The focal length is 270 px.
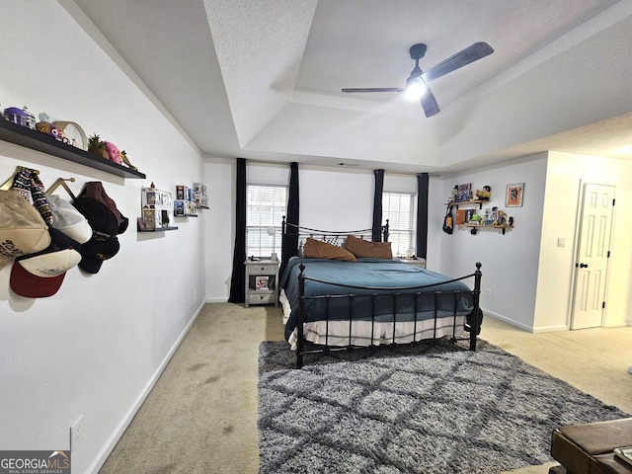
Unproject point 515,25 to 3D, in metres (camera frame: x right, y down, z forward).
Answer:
(1.58, -1.67, 2.14)

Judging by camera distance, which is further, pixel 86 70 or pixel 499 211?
pixel 499 211

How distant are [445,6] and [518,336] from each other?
11.6 feet

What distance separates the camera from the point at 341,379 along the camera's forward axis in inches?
88.7

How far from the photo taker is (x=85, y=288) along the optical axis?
1.33 metres

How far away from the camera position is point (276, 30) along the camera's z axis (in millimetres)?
1823

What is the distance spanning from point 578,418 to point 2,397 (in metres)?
3.10

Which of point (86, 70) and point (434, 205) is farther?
point (434, 205)

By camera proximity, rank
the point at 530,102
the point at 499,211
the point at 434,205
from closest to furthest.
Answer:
the point at 530,102
the point at 499,211
the point at 434,205

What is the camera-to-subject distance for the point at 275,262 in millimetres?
4082

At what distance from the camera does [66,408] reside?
3.95 ft

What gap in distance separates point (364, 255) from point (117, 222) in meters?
3.42

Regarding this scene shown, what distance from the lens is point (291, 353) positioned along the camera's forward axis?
106 inches

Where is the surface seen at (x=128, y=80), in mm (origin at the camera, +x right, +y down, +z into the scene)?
(-1186, -992, 1724)

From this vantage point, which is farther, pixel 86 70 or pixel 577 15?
pixel 577 15

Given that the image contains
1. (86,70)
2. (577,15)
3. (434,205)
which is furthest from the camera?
(434,205)

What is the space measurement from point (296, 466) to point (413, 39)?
318cm

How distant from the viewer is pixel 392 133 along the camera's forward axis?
3.97 meters

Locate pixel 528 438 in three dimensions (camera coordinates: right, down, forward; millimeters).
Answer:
(1323, 1255, 1690)

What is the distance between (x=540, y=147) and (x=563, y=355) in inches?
91.3

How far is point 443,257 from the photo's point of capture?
5.11 m

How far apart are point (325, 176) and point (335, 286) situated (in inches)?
101

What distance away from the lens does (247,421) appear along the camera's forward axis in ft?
5.92
